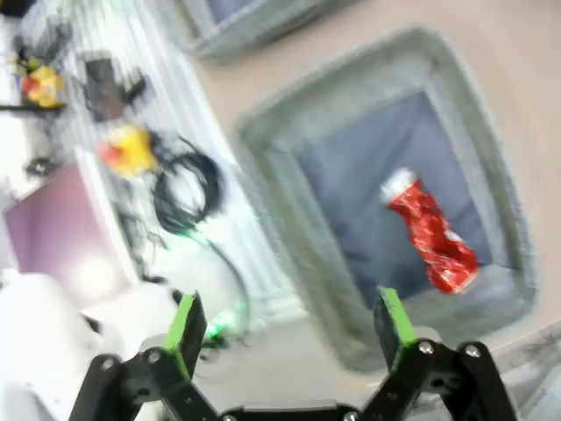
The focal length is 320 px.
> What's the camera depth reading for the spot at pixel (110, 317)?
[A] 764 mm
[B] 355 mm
[B]
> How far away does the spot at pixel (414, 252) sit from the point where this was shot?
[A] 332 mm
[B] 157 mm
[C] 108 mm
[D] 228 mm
[A]
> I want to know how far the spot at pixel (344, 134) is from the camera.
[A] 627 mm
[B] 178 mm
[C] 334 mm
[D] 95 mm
[C]
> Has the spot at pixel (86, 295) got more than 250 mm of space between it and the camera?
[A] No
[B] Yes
[B]
